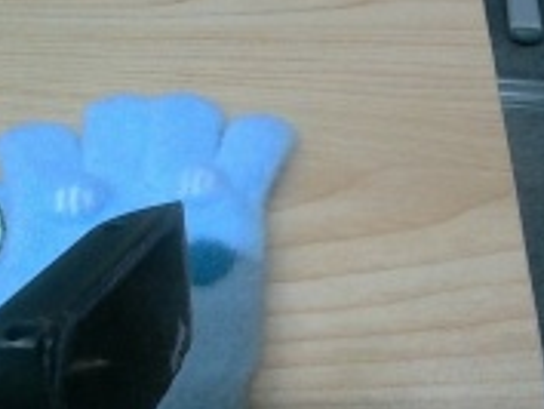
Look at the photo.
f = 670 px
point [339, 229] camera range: 17 centimetres
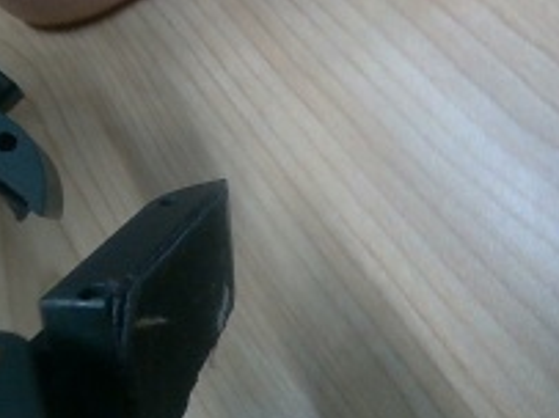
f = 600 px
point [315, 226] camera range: 13 centimetres
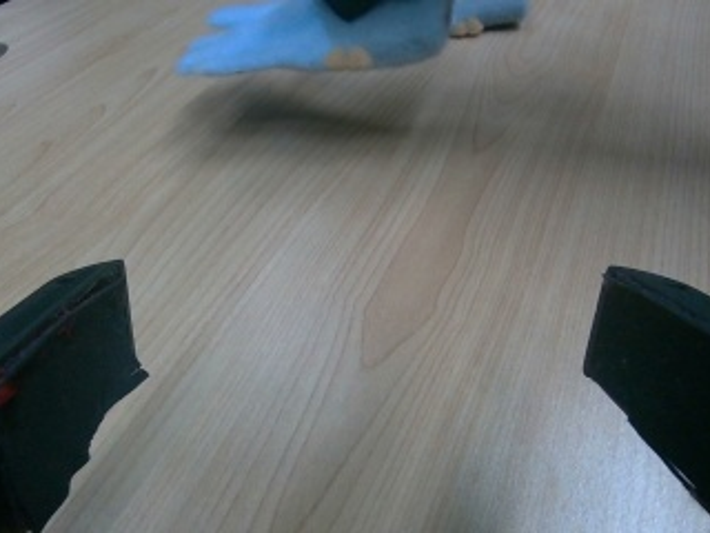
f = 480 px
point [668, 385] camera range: 8 centimetres
